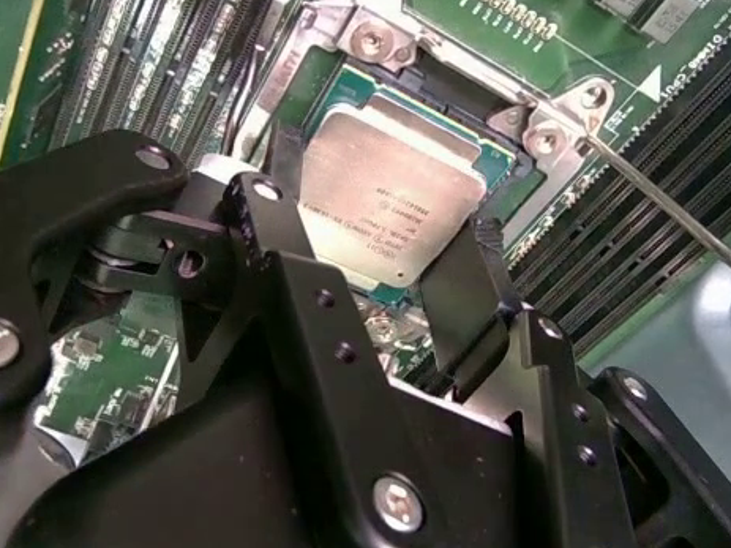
Prompt: Please determine how far apart the spot at [266, 54] and the spot at [283, 131] are. (in inches)
Response: 0.7

Prompt: I need to know which is nearer the camera, the spot at [531, 261] or the spot at [201, 32].
Response: spot at [201, 32]

Prompt: What distance separates the spot at [172, 30] from the camera in inches?
Response: 5.0

Prompt: Could you estimate how far the spot at [283, 131] is from the camera in inches?
Response: 5.4

Prompt: Next: the spot at [187, 70] or the spot at [340, 343], which is closer to the camera?
Response: spot at [340, 343]

